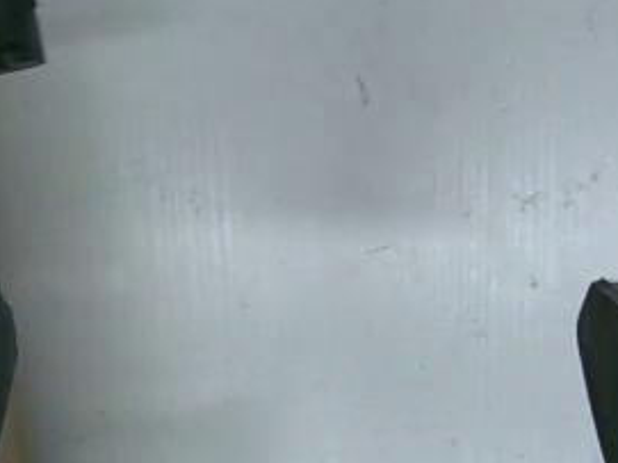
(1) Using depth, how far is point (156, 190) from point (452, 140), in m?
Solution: The distance is about 0.130 m.
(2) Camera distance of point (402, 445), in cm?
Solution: Somewhere near 43.9 cm.
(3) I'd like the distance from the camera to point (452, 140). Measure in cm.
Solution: It's roughly 42.0 cm from the lens.
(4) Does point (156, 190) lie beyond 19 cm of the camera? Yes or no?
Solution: Yes
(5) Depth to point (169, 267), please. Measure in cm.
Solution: Depth: 43.3 cm.
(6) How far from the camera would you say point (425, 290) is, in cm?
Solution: Its depth is about 43.0 cm.
